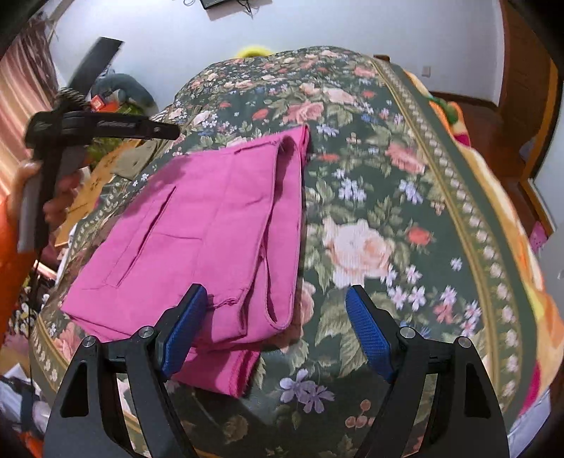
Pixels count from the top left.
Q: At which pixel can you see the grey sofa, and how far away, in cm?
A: This image doesn't seem to have a grey sofa in it.
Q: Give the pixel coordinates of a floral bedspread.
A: (387, 197)
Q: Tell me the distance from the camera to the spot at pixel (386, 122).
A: 25.2 cm
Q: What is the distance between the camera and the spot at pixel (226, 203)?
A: 16.0 cm
